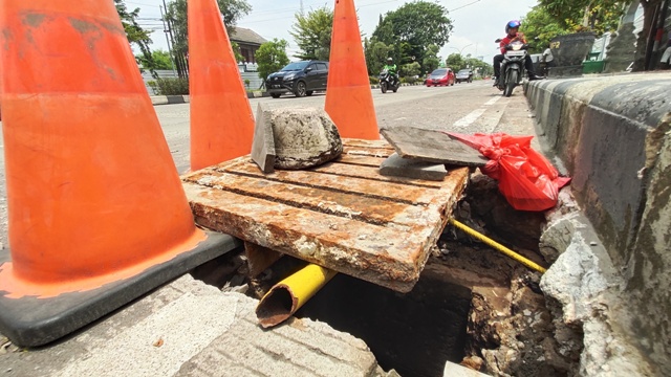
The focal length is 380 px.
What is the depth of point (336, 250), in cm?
74.0
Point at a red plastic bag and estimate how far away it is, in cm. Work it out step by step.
Pixel: (517, 170)
Edge pixels: (446, 132), (556, 201)
Apparent span = sqrt((556 - 446)^2 + (201 - 132)^2) = 130 px
Real span: about 37.2 cm
Depth = focal length * real span / apparent span = 380 * 37.2 / 130 = 108.7 cm
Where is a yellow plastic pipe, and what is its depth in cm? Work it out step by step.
Pixel: (498, 246)
Edge pixels: (450, 220), (544, 272)
Apparent span = sqrt((544 - 450)^2 + (272 - 220)^2) = 107 px
Real span: about 26.2 cm
Depth = focal length * real span / apparent span = 380 * 26.2 / 107 = 93.0 cm
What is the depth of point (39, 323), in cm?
64.6
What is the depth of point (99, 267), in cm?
74.0
